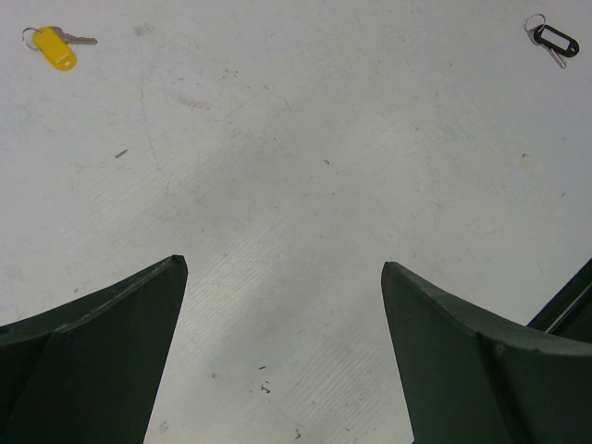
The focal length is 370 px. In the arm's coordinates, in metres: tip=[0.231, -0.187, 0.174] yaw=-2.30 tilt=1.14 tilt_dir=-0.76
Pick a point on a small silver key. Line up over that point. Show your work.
Small silver key: pixel (68, 39)
Spot straight below the gripper: (279, 293)
Offset right in the picture: about -0.206 m
Offset up in the picture: about 0.236 m
Picture right, in the arm's axes = (cos(yaw), sin(yaw)) = (cos(-2.30), sin(-2.30)) = (-0.666, -0.746)
Picture up, in the arm's axes = (-sin(yaw), cos(yaw)) = (0.746, -0.666)
Move = offset right * picture right + offset up * picture up = -0.206 * (-0.666, -0.746) + 0.236 * (0.746, -0.666) = (0.313, -0.004) m
New position = tip + move = (0.231, -0.187) + (0.313, -0.004) = (0.544, -0.191) m
Length of the move = sqrt(0.313^2 + (-0.004)^2) = 0.313 m
Lined up before moving (within 0.02 m)? 0.313 >= 0.02, so no
